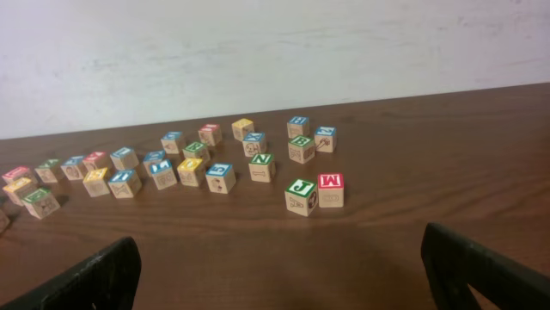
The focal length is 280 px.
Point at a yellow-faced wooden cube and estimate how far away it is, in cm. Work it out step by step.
Pixel: (243, 126)
Endpoints: (234, 134), (251, 121)
Size in pixels = sqrt((251 - 234)^2 + (134 - 121)^2) = 21 px
True size ≈ 4.0 cm
Distance = focal length * true size / size in pixels = 280 * 4.0 / 21 = 53.3 cm
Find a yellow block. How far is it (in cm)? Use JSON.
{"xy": [192, 163], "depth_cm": 41.6}
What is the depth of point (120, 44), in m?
0.562
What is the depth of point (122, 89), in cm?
61.3
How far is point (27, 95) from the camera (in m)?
0.631
